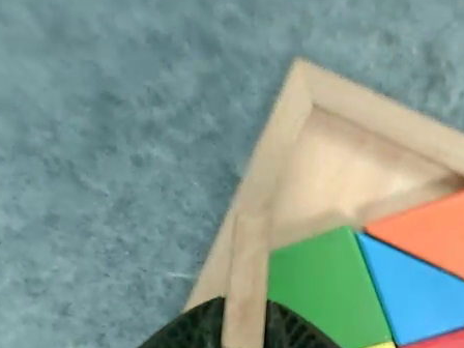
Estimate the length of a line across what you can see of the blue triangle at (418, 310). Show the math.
True span ≈ 2.4 cm
Endpoints: (403, 345), (438, 269)
Apparent span = √((438 - 403)² + (345 - 269)²) = 84 px
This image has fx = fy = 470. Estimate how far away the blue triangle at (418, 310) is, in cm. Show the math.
Depth = focal length × true span / apparent span = 470 × 2.4 / 84 = 13.4 cm
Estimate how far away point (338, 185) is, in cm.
14.2
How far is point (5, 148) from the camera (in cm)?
16.2
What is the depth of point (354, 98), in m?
0.13
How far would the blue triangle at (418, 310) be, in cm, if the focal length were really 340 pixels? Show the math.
Depth = focal length × true span / apparent span = 340 × 2.4 / 84 = 9.7 cm
